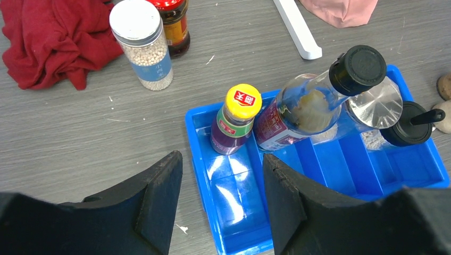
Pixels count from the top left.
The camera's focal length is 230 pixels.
The red-capped jar located at (173,25) is on the left or the right of the end effector? Left, that's it.
Gripper pointing at the small yellow-capped bottle with under 2.6 cm of offset from its axis? (Y/N) N
How far are the fingers' ends from the white-capped shaker jar located at (135,18)? 20.8 cm from the fingertips.
What's the forward offset of the small yellow-capped bottle from the fingertips along the tool axis? Around 7.0 cm to go.
Would the gripper still be short of the red-capped jar located at (173,25) after advancing 30 cm in the direction it points? (Y/N) N
